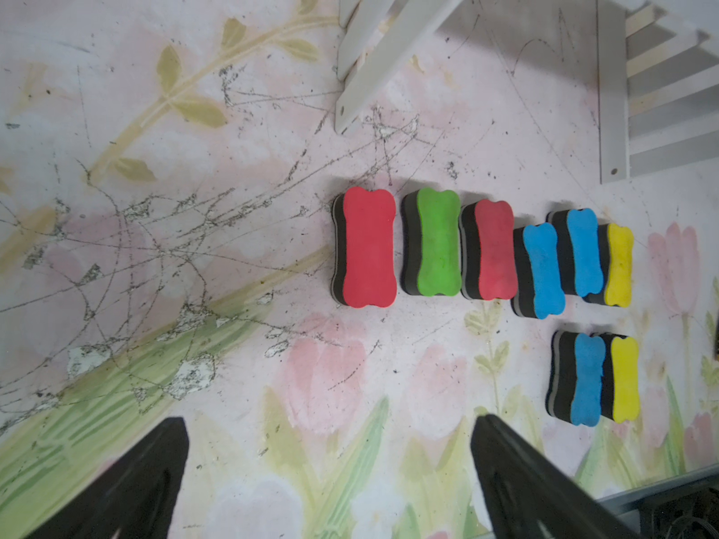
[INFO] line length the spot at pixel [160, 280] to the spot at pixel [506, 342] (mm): 263
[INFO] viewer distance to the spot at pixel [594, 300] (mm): 305
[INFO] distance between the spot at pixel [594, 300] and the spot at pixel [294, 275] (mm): 283
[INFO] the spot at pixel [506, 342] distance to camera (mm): 269
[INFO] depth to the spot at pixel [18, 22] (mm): 133
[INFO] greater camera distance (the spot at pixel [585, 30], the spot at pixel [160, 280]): spot at pixel [585, 30]
